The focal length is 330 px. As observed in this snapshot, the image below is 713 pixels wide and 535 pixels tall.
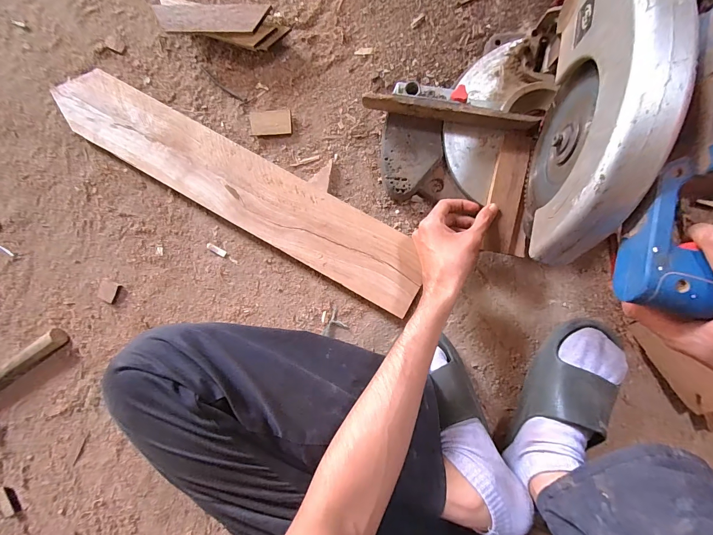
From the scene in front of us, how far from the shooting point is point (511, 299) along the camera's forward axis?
1.587 ft

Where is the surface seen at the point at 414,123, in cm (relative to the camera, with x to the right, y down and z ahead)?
(7.6, -19.0, 43.7)

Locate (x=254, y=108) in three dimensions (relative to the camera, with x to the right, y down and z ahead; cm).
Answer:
(-15.6, -24.4, 50.8)

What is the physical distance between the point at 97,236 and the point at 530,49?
70.1cm

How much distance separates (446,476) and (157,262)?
1.728ft

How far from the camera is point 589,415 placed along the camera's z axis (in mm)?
408

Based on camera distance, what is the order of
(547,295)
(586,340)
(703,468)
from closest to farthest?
(703,468) < (586,340) < (547,295)

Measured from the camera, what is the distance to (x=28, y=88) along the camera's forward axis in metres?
0.547

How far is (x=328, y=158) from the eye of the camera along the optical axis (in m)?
0.501

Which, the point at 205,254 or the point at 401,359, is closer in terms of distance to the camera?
the point at 401,359

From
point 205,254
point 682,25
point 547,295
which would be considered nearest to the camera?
point 682,25

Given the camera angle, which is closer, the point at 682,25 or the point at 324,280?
the point at 682,25

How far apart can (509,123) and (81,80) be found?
65.7cm

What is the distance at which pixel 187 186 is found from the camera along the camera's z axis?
1.700 feet

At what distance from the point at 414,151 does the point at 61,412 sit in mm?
746

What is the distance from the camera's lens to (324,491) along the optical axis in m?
0.291

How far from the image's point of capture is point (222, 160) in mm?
508

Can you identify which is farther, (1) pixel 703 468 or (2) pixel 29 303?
(2) pixel 29 303

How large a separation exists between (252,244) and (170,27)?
0.326 m

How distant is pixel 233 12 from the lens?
0.454 metres

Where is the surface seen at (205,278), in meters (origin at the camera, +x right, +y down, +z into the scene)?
(-0.249, 0.019, 0.545)

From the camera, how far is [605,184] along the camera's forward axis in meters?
0.235

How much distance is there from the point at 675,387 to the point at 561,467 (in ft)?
0.724
